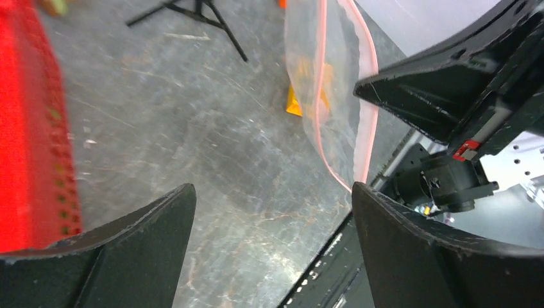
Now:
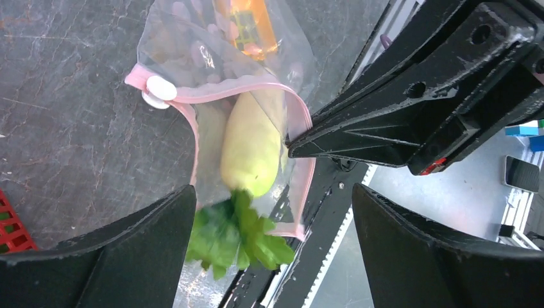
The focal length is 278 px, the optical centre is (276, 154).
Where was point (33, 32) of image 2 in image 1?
[142, 69]
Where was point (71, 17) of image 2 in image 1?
[173, 62]
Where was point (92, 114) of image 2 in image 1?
[166, 139]
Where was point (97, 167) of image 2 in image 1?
[156, 184]
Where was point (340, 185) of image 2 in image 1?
hidden
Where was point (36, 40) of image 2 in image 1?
[142, 74]
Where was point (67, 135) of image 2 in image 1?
[141, 151]
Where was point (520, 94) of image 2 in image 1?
moved
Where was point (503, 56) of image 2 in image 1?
moved
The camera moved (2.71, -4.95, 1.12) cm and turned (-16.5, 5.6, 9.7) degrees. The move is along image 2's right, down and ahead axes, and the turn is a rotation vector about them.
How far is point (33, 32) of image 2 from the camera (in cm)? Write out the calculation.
Same point in image 1: (142, 69)
Lens distortion: small
Corrected for the turn = (142, 69) rotated by (16.5, -5.6, -9.7) degrees = (62, -5)
Disparity in y = -5 - 32 = -37 px
Pixels from centre = -5 - 154 = -159 px
Depth = (focal length · move down - pixels from centre · move ahead) / disparity = (278 · (-4.95) - (-159) · 1.12) / (-37) = (-1376.1 - (-178.08)) / (-37) = -1198.02 / (-37) = 32.4 cm
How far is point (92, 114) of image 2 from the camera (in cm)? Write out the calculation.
Same point in image 1: (166, 139)
Lens distortion: small
Corrected for the turn = (166, 139) rotated by (16.5, -5.6, -9.7) degrees = (118, 76)
Disparity in y = 76 - 114 = -38 px
Pixels from centre = 76 - 154 = -78 px
Depth = (focal length · move down - pixels from centre · move ahead) / disparity = (278 · (-4.95) - (-78) · 1.12) / (-38) = (-1376.1 - (-87.36)) / (-38) = -1288.74 / (-38) = 33.9 cm
